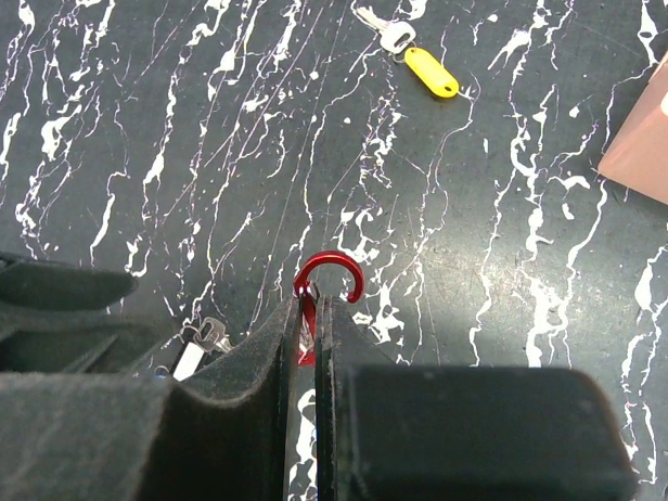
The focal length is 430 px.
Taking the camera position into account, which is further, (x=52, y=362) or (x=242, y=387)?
(x=52, y=362)

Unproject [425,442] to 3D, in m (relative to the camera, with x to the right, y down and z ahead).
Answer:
(0.007, 0.016, 0.035)

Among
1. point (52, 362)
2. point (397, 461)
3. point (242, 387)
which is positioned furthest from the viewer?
point (52, 362)

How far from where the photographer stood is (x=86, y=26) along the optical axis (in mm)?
407

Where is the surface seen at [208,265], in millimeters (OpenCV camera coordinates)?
(-99, 12, 337)

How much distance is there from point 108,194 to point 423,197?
27.0cm

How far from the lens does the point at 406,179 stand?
30.5 centimetres

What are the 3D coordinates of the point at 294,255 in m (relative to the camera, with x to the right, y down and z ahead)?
(-0.030, 0.004, 0.319)

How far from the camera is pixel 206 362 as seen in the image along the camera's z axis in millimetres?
324

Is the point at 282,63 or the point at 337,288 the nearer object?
the point at 337,288

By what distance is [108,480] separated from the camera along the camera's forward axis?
0.03m

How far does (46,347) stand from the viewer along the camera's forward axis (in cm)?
20.2

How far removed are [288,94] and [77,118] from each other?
21.0 cm

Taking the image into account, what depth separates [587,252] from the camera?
0.27 m

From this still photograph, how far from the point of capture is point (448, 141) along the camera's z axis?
0.989 feet

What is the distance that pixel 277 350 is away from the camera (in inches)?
3.82

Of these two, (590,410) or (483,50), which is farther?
(483,50)

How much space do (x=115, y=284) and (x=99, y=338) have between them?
0.09 m

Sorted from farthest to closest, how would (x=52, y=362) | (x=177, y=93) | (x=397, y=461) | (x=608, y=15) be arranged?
1. (x=177, y=93)
2. (x=608, y=15)
3. (x=52, y=362)
4. (x=397, y=461)

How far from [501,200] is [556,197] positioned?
0.112ft

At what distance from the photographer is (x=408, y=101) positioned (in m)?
0.31

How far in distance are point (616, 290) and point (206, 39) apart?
368mm

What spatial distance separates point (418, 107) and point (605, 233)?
5.93 inches
